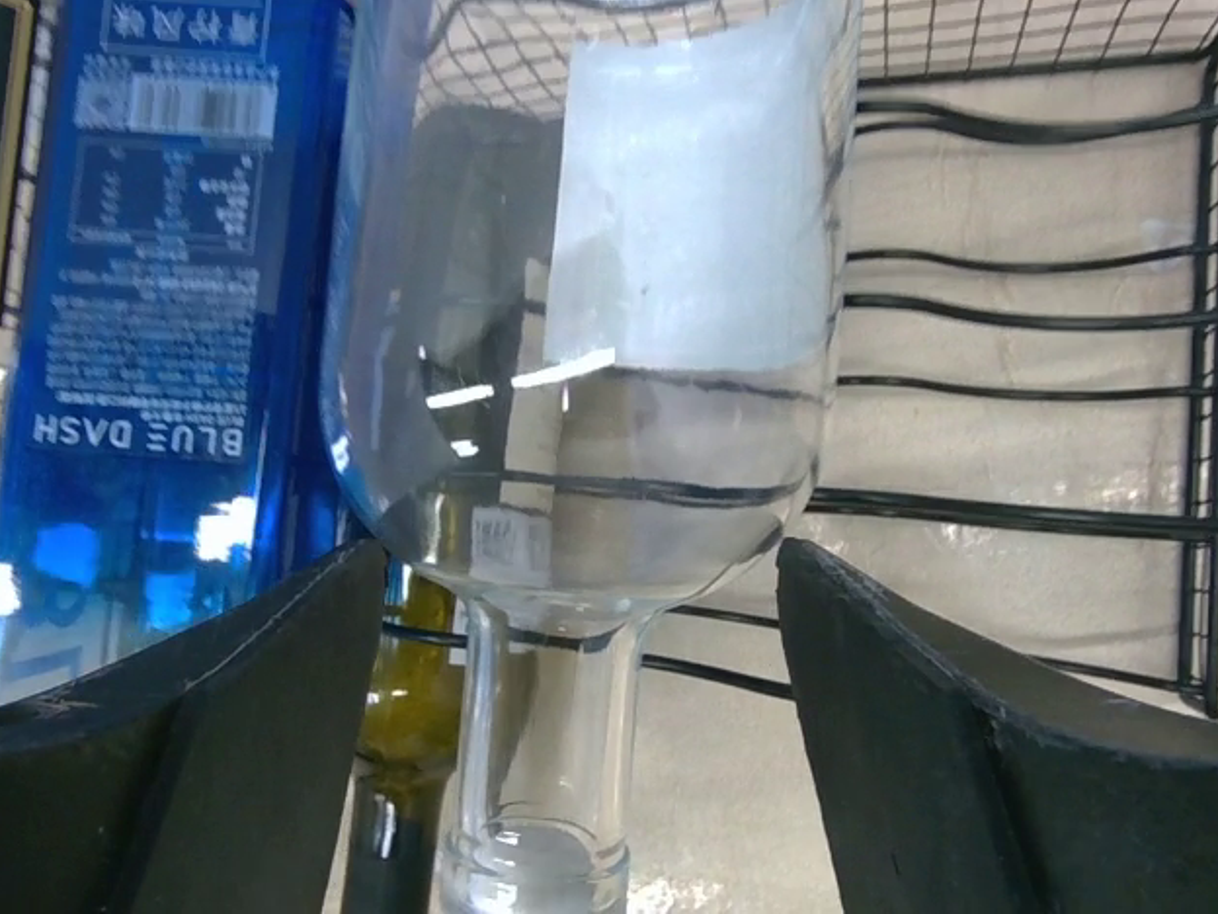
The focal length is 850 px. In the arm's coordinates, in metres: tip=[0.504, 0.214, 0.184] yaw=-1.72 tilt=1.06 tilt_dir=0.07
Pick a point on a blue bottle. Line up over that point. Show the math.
Blue bottle: pixel (145, 514)
Spot straight below the gripper: (573, 606)
Offset right in the image ≈ -0.084 m
Offset up in the image ≈ 0.019 m
Image right, in the arm's axes = (cos(yaw), sin(yaw)) = (cos(-1.72), sin(-1.72)) = (-0.149, -0.989)
Image up, in the arm's axes = (-sin(yaw), cos(yaw)) = (0.989, -0.149)
Move = offset right × image right + offset up × image up = -0.084 × (-0.149, -0.989) + 0.019 × (0.989, -0.149) = (0.031, 0.080) m
New position = tip + move = (0.504, 0.214) + (0.031, 0.080) = (0.535, 0.294) m
Length of the move = √(0.031² + 0.080²) = 0.086 m
Already lined up (within 0.02 m)? 0.086 ≥ 0.02, so no
